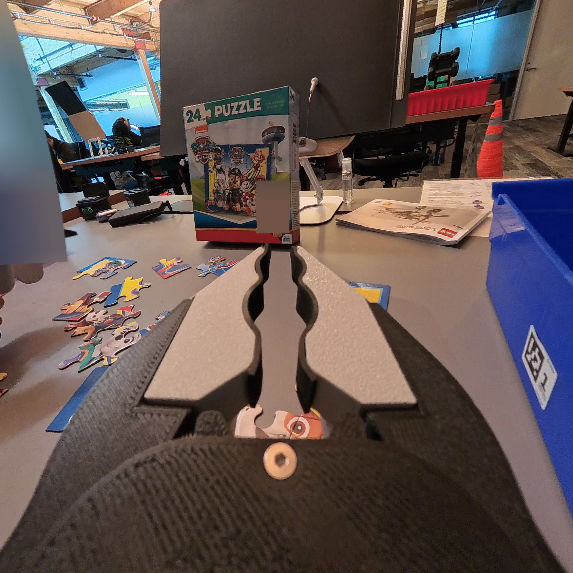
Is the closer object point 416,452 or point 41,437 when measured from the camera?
point 416,452

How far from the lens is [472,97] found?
1279 mm

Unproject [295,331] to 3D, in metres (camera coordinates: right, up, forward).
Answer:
(0.008, -0.043, 0.267)

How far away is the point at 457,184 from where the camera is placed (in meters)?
0.568

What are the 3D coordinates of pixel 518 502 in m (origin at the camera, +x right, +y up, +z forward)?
(0.041, -0.038, 0.051)

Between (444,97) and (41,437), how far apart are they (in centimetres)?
180.9

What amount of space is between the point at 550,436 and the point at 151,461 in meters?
0.203

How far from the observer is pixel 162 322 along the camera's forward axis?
0.280 feet

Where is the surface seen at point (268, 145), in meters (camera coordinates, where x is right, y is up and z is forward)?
(-0.026, 0.203, 0.380)

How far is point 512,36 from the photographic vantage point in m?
4.497

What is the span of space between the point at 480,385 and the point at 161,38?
72.1 cm

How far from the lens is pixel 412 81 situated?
2.769 metres

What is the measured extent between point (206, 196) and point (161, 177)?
9.147 feet

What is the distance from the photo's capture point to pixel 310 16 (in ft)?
1.232

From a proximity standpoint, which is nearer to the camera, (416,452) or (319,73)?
(416,452)

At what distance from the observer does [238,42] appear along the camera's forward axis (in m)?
0.431

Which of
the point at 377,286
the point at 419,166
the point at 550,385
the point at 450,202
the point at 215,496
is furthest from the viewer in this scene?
the point at 419,166

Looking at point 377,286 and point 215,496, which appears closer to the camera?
point 215,496

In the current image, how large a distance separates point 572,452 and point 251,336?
165 millimetres

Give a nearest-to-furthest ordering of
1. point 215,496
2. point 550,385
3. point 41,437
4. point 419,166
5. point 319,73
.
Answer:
point 215,496 → point 550,385 → point 41,437 → point 319,73 → point 419,166

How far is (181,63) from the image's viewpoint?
19.19 inches

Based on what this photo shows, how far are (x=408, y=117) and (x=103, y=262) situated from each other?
157.7 centimetres

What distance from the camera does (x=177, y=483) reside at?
49 mm
